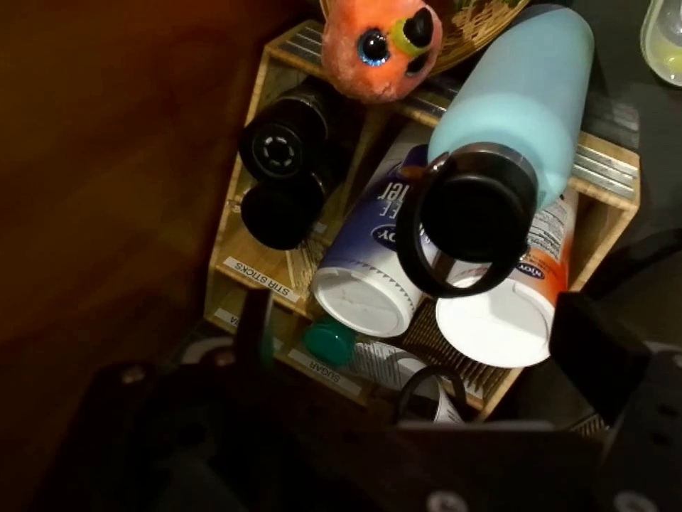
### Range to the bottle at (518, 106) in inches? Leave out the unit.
10.2

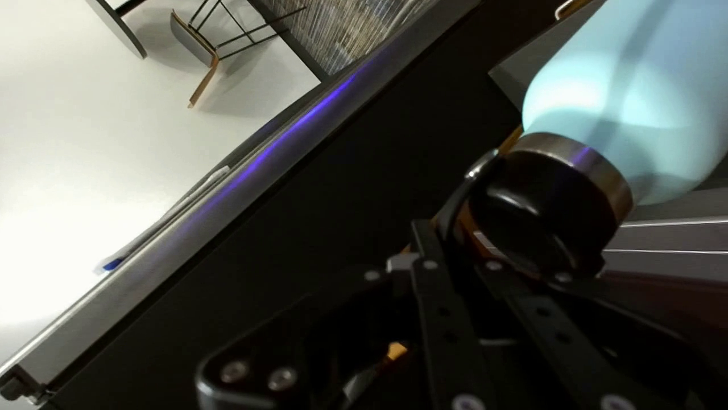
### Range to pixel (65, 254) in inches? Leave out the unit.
94.9

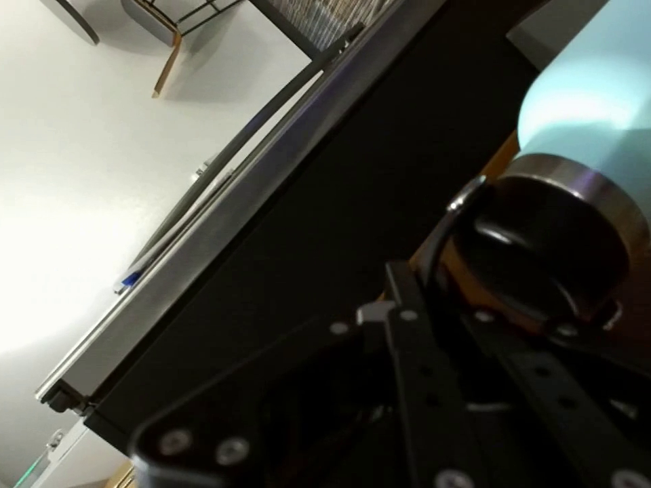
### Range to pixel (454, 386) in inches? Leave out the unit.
3.7

